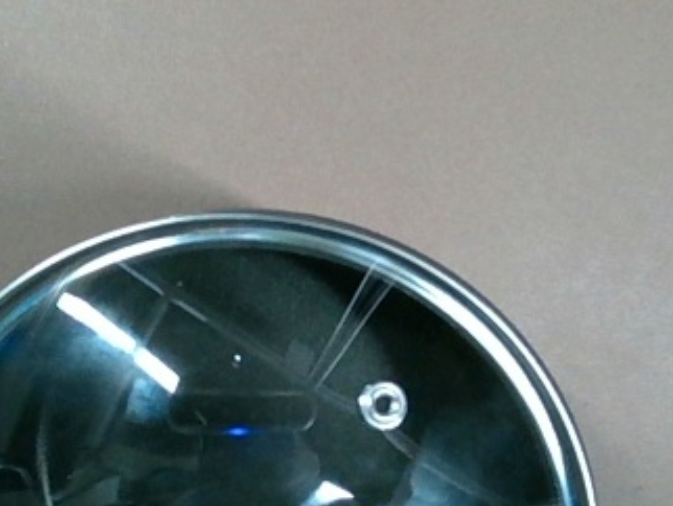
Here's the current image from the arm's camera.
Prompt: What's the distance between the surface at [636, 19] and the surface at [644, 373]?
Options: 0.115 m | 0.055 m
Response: 0.115 m

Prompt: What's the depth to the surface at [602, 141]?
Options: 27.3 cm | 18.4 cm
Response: 27.3 cm

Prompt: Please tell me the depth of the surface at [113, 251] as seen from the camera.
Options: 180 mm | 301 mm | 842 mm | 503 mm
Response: 180 mm

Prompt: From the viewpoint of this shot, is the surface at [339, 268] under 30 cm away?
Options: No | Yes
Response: Yes

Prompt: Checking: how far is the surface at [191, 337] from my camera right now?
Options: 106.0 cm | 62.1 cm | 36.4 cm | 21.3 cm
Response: 21.3 cm

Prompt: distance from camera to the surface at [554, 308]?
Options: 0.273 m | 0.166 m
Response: 0.273 m

